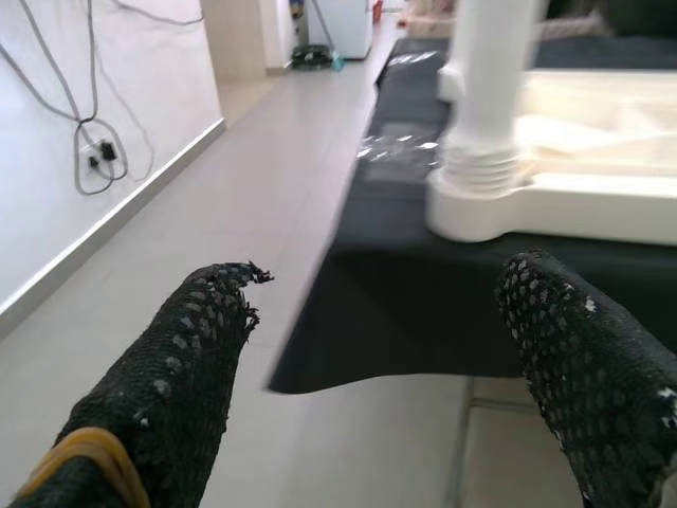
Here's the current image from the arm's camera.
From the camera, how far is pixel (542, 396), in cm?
Around 8.1 cm.
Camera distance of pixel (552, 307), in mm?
Around 78 mm.
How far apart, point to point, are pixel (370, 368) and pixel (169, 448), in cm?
Around 25.0 cm.
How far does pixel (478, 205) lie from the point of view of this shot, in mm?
Around 239 mm.
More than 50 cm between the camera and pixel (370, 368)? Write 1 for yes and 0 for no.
0
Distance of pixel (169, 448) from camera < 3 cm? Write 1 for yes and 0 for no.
0
